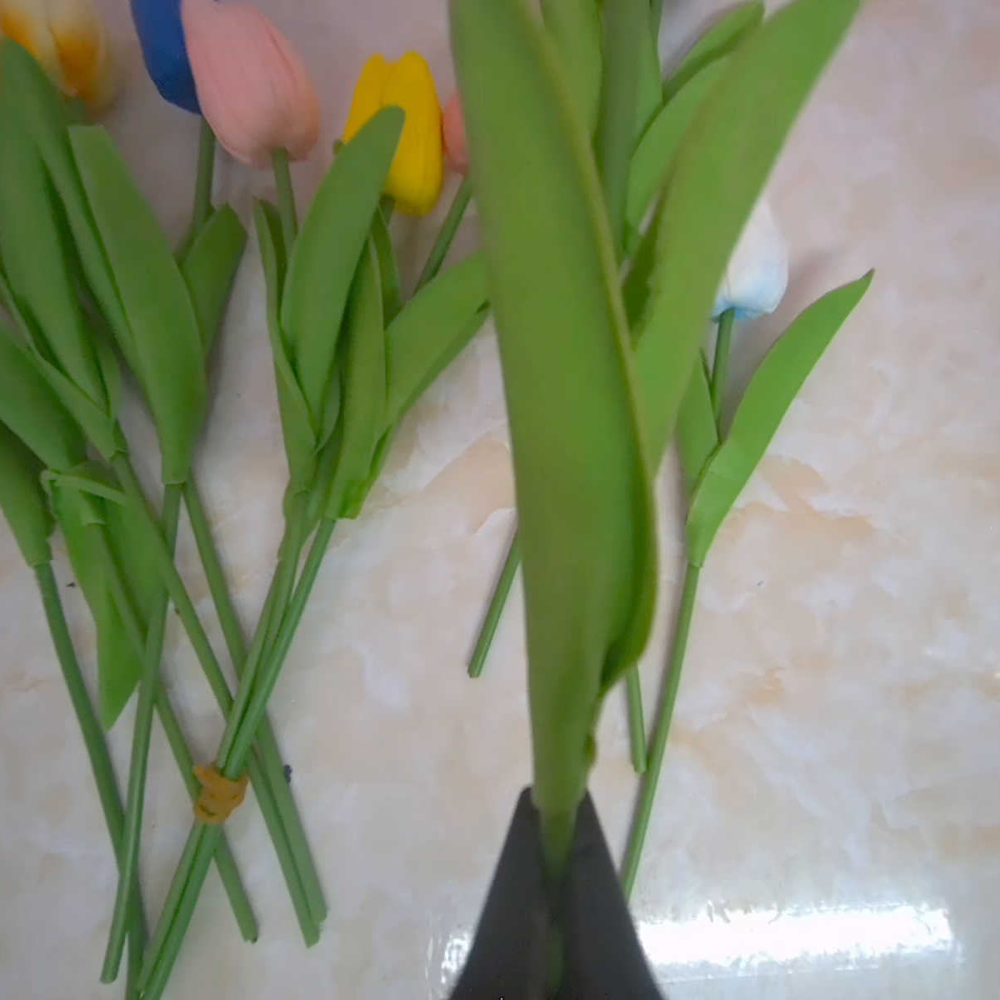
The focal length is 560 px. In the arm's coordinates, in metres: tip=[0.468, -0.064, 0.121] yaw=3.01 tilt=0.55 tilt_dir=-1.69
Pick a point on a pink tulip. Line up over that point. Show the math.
Pink tulip: pixel (252, 81)
Where the gripper would land: (548, 673)
Error right in the image ≈ -0.089 m
Error up in the image ≈ 0.178 m
Image right, in the arm's axes = (cos(yaw), sin(yaw)) = (cos(3.01), sin(3.01)) = (-0.991, 0.131)
Image up, in the arm's axes = (-sin(yaw), cos(yaw)) = (-0.131, -0.991)
Move = error right × image right + error up × image up = -0.089 × (-0.991, 0.131) + 0.178 × (-0.131, -0.991) = (0.065, -0.188) m
New position = tip + move = (0.468, -0.064) + (0.065, -0.188) = (0.533, -0.252) m
Length of the move = √(0.065² + (-0.188)²) = 0.199 m
Already lined up (within 0.02 m)? 0.199 ≥ 0.02, so no
